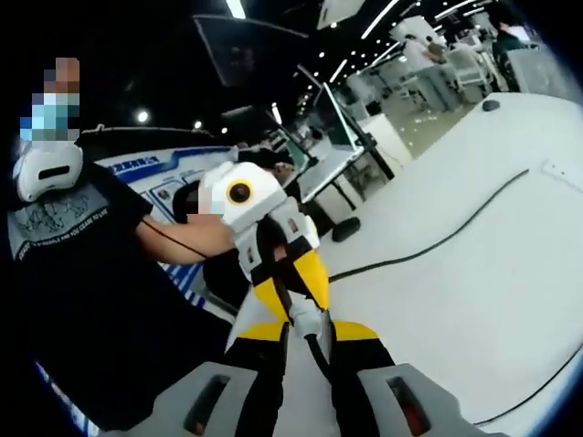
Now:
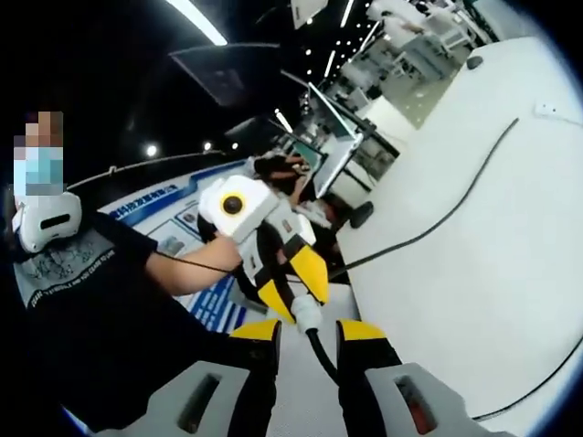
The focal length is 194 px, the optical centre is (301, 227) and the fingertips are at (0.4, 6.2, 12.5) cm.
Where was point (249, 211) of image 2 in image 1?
[254, 202]
